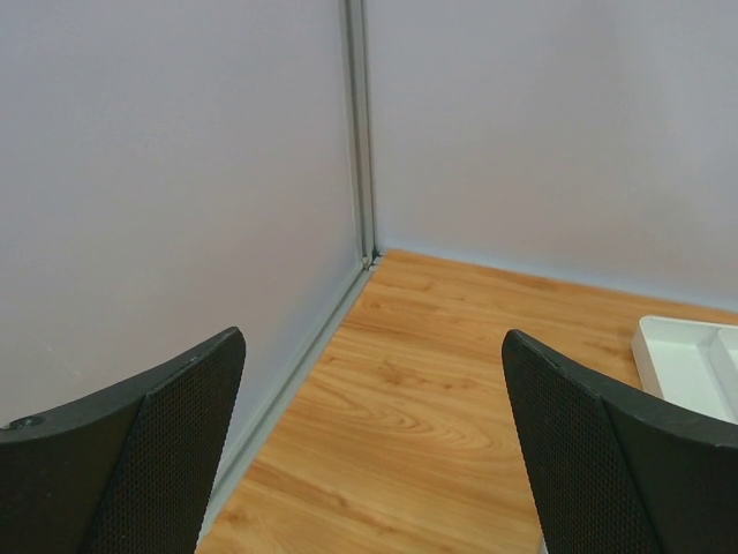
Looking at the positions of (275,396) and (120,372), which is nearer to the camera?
(120,372)

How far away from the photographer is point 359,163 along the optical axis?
73.4 cm

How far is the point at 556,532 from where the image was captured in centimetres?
10.6

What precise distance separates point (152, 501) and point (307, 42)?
571mm

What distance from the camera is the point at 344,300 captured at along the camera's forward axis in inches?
29.87

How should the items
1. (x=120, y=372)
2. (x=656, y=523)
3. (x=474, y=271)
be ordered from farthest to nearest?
(x=474, y=271), (x=120, y=372), (x=656, y=523)

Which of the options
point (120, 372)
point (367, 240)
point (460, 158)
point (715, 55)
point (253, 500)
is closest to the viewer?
point (120, 372)

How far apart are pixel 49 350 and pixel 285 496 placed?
26.6 centimetres

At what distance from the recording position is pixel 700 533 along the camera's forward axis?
0.204 ft

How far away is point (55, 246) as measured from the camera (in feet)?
1.021

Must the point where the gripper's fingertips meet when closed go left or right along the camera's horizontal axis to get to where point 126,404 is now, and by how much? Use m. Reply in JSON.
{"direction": "left", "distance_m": 0.046}

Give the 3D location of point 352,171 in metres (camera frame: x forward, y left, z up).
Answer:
(0.737, 0.040, 0.179)

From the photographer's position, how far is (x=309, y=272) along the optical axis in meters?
0.669

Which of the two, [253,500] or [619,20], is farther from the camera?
[619,20]

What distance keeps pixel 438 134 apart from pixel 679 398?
0.473 m

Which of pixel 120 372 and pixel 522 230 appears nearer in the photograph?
pixel 120 372

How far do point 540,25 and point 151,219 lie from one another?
50.2 centimetres

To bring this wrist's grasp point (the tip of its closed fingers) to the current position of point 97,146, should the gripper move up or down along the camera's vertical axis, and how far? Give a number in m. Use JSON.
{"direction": "up", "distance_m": 0.119}

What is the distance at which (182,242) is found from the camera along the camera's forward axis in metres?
0.422

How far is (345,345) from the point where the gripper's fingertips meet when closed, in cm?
49.0

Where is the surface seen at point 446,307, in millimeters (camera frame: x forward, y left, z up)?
(686, -106, -41)

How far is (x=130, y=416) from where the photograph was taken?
0.081m

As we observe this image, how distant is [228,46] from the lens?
0.428m

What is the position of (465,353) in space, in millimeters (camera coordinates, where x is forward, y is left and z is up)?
(610, -120, -99)

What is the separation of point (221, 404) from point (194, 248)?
1.132 ft

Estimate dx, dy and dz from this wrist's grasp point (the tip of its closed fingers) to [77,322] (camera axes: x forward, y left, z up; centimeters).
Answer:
(18.8, 22.5, -1.1)

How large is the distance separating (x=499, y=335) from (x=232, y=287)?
36.6 cm
